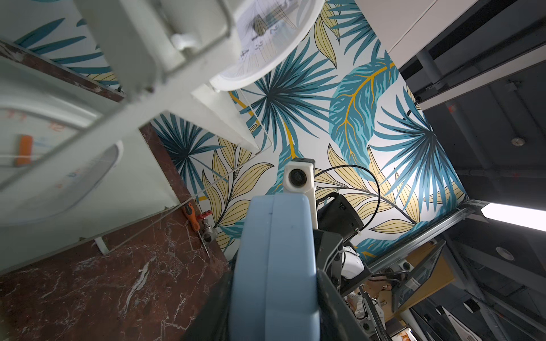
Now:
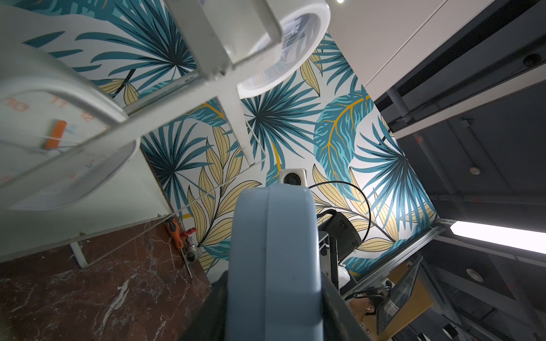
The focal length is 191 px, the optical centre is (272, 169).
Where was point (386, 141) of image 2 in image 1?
[411, 115]
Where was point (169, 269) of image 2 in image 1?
[187, 250]
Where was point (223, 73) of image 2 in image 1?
[150, 90]
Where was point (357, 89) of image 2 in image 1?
[379, 56]
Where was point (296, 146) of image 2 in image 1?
[310, 125]
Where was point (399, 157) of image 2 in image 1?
[425, 132]
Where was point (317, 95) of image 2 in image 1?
[334, 67]
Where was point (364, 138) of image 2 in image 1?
[386, 113]
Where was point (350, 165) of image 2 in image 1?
[369, 144]
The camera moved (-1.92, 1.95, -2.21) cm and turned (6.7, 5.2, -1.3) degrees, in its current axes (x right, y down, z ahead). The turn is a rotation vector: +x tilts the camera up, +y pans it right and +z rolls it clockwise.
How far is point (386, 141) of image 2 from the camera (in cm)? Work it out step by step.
In image 1: (411, 115)
Lens distortion: small
With the camera's turn undone = (411, 115) rotated by (-6.7, -5.2, 1.3) degrees = (384, 144)
Parallax in y = 144 - 141 = 3 px, too small to triangulate
Depth ≈ 83.4 cm
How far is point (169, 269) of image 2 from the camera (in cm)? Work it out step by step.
In image 1: (187, 250)
Lens distortion: small, but non-square pixels can throw off triangulation
Depth ≈ 52.4 cm
